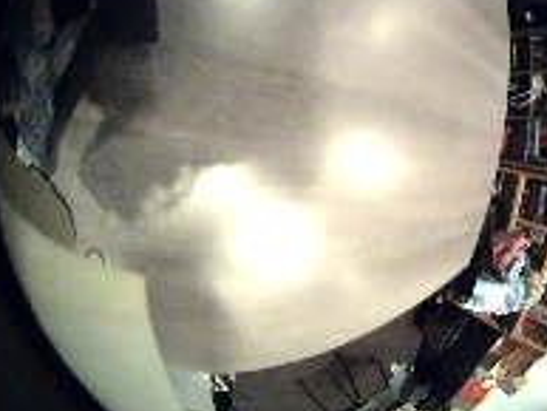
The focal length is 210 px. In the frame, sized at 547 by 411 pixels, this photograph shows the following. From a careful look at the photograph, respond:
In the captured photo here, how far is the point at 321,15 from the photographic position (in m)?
0.134

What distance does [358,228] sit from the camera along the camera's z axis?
0.727 ft

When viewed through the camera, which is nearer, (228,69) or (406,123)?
(228,69)

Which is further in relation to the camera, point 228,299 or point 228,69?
point 228,299

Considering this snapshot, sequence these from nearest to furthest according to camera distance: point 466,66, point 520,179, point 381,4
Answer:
1. point 381,4
2. point 466,66
3. point 520,179

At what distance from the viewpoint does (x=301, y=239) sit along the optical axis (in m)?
0.214

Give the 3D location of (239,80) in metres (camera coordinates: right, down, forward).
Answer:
(-0.033, -0.091, 0.153)

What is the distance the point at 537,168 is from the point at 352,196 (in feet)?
5.710

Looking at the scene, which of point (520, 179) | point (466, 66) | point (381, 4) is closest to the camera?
point (381, 4)

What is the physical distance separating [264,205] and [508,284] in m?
1.317

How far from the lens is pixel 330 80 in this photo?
0.520 ft

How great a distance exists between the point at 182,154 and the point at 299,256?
0.448 feet

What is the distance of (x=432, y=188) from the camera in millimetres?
223

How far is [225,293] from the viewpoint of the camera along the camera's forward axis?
0.225 m

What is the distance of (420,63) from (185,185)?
26.5cm

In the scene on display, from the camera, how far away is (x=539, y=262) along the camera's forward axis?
2.896ft

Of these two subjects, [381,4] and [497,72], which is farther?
[497,72]

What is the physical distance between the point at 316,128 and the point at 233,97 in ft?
0.238

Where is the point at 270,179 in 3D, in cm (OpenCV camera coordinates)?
(-0.3, -2.1, 18.7)

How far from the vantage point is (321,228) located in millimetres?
213

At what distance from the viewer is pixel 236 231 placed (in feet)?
0.658

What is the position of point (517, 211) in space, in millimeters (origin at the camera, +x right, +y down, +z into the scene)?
(1712, 240, 933)

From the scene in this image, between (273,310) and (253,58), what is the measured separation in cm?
24.4
